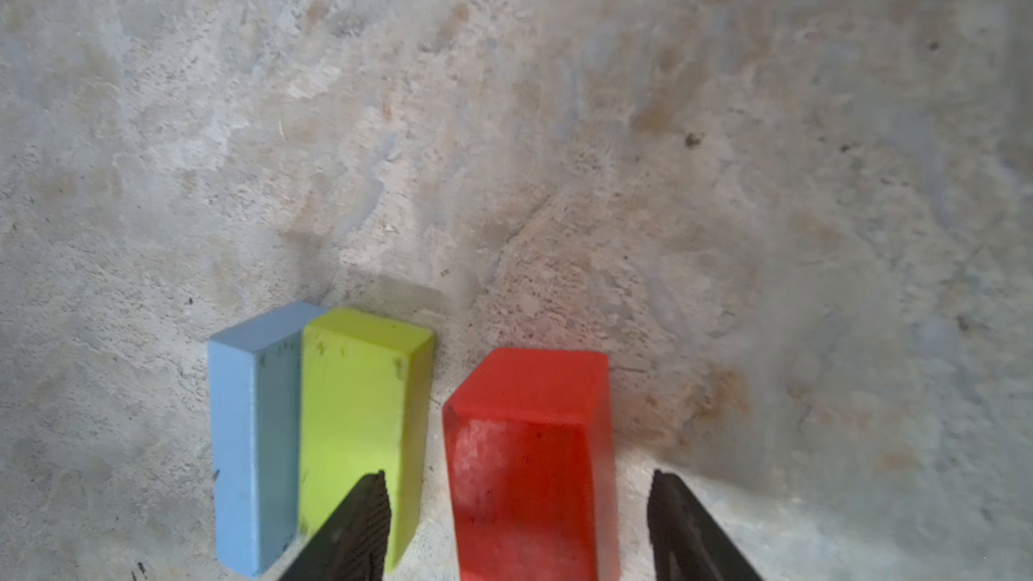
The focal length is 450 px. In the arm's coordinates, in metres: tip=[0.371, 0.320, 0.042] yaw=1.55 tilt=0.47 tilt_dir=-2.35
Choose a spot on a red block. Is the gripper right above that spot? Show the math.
Red block: at (529, 411)
Going straight down, the gripper lands at: (512, 502)
Gap right in the image ≈ 0.006 m
Gap up in the image ≈ 0.023 m
Image right, in the arm's axes = (cos(yaw), sin(yaw)) = (cos(1.55), sin(1.55)) = (0.021, 1.000)
Image up, in the arm's axes = (-sin(yaw), cos(yaw)) = (-1.000, 0.021)
Move = gap right × image right + gap up × image up = 0.006 × (0.021, 1.000) + 0.023 × (-1.000, 0.021) = (-0.023, 0.006) m
Target = tip + move = (0.371, 0.320) + (-0.023, 0.006) = (0.348, 0.326) m
Length of the move = √((-0.023)² + 0.006²) = 0.024 m
Lined up (within 0.02 m)? 0.024 ≥ 0.02, so no
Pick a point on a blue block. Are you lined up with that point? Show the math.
Blue block: at (254, 353)
Going straight down, the gripper lands at: (512, 502)
Gap right in the image ≈ -0.062 m
Gap up in the image ≈ 0.026 m
Image right, in the arm's axes = (cos(yaw), sin(yaw)) = (cos(1.55), sin(1.55)) = (0.021, 1.000)
Image up, in the arm's axes = (-sin(yaw), cos(yaw)) = (-1.000, 0.021)
Move = gap right × image right + gap up × image up = -0.062 × (0.021, 1.000) + 0.026 × (-1.000, 0.021) = (-0.027, -0.061) m
Target = tip + move = (0.371, 0.320) + (-0.027, -0.061) = (0.344, 0.259) m
Length of the move = √((-0.027)² + (-0.061)²) = 0.067 m
Lined up (within 0.02 m)? 0.067 ≥ 0.02, so no
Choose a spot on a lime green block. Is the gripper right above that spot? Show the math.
Lime green block: at (365, 355)
Going straight down, the gripper lands at: (512, 502)
Gap right in the image ≈ -0.040 m
Gap up in the image ≈ 0.023 m
Image right, in the arm's axes = (cos(yaw), sin(yaw)) = (cos(1.55), sin(1.55)) = (0.021, 1.000)
Image up, in the arm's axes = (-sin(yaw), cos(yaw)) = (-1.000, 0.021)
Move = gap right × image right + gap up × image up = -0.040 × (0.021, 1.000) + 0.023 × (-1.000, 0.021) = (-0.024, -0.040) m
Target = tip + move = (0.371, 0.320) + (-0.024, -0.040) = (0.347, 0.280) m
Length of the move = √((-0.024)² + (-0.040)²) = 0.047 m
Lined up (within 0.02 m)? 0.047 ≥ 0.02, so no
